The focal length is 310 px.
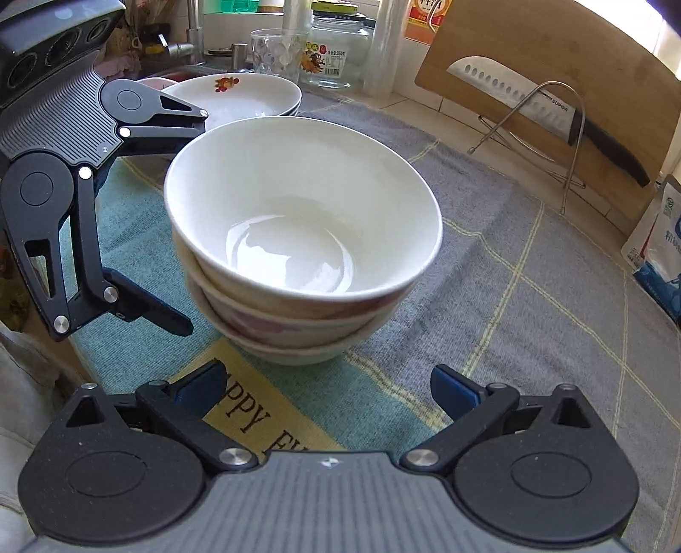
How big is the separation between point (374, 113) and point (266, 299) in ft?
1.259

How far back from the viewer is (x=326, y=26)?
0.351 meters

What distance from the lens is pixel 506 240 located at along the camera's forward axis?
0.845ft

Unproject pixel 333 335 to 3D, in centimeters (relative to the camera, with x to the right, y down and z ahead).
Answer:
(0.2, 1.6, 11.5)

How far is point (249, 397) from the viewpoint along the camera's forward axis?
157 mm

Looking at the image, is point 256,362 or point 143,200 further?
point 143,200

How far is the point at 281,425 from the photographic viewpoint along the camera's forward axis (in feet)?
0.492

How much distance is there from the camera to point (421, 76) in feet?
1.124

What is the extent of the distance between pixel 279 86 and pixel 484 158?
0.275 metres

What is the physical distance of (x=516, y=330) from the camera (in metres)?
0.200

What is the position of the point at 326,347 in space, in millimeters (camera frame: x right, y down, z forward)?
(-1, 21, 122)

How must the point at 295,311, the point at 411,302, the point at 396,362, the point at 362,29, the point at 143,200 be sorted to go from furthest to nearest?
1. the point at 362,29
2. the point at 143,200
3. the point at 411,302
4. the point at 396,362
5. the point at 295,311

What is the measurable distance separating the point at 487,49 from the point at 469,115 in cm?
13.9

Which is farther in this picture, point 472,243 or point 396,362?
point 472,243

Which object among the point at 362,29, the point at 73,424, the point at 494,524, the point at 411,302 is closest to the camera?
the point at 494,524

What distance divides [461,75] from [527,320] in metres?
0.322

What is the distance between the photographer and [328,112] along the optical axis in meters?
0.362

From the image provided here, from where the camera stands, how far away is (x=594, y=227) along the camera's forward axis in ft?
1.046

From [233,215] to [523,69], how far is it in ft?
1.304

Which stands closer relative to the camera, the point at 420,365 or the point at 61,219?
the point at 61,219

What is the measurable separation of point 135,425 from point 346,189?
0.459 feet

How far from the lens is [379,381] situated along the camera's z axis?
169 millimetres

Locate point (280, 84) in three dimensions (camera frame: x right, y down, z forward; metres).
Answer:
(-0.057, -0.243, 0.310)
